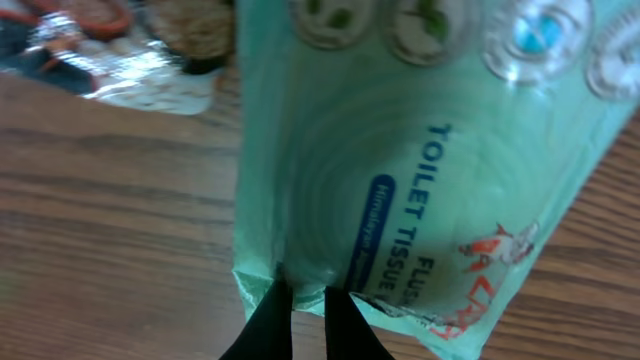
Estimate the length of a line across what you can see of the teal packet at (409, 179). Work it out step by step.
Actual size ≈ 9.5 cm
Endpoints: (239, 179), (585, 179)
Size in the image = 585 - 239 = 346 px
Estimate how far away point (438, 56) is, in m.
0.071
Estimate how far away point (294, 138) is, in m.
0.083
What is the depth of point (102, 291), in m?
0.135
